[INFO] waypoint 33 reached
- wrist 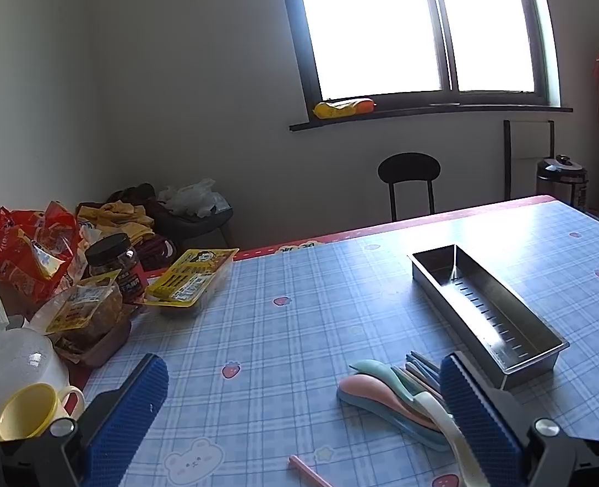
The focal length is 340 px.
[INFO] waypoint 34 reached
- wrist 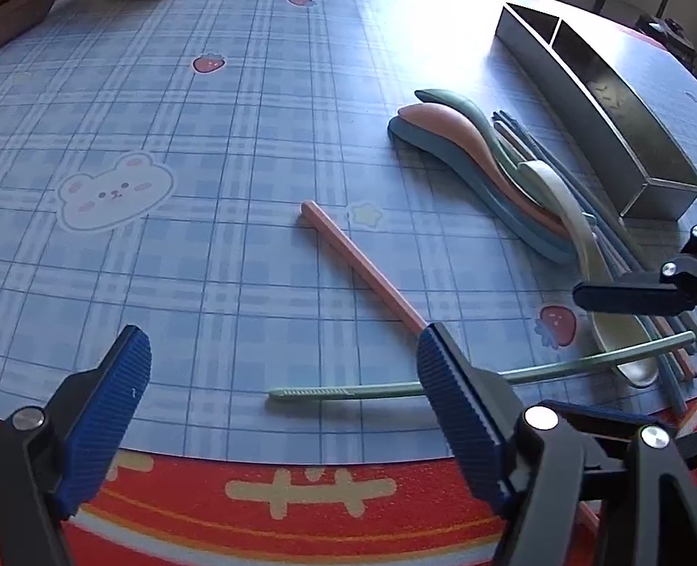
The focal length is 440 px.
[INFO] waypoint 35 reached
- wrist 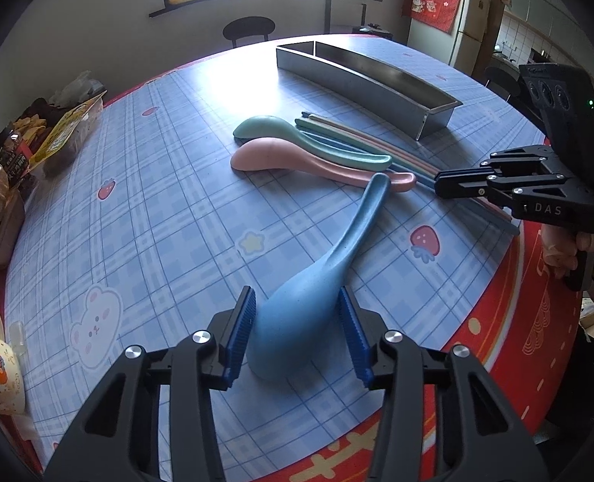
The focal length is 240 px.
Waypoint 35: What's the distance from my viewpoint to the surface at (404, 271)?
14 centimeters.

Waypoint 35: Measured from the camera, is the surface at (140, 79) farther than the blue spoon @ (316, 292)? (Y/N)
Y.

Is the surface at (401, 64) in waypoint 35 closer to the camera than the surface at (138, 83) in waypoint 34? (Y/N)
N.

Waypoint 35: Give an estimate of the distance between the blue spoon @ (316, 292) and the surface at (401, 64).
52 centimeters.

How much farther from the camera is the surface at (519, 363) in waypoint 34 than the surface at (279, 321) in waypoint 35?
9 centimeters.

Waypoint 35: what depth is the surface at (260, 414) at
10 centimeters.

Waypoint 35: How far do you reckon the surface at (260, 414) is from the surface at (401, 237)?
14 centimeters.

